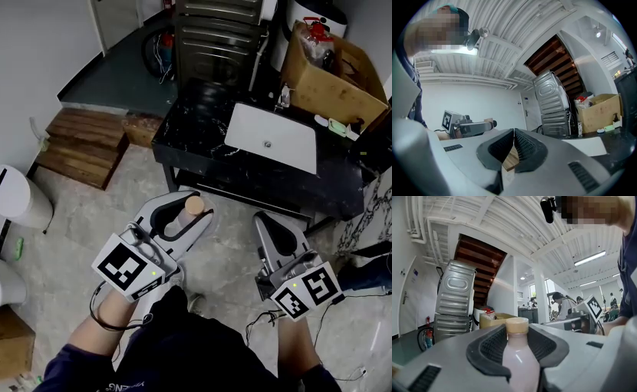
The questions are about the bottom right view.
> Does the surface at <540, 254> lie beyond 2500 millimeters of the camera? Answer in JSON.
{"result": false}
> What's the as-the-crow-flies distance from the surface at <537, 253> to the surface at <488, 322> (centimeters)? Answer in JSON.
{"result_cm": 201.1}
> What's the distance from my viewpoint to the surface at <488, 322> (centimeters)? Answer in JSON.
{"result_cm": 84.6}
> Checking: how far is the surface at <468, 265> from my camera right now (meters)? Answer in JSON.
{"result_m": 0.997}
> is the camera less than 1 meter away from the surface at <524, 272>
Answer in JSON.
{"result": false}
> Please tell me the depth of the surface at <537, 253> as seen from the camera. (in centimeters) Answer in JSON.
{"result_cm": 173.6}
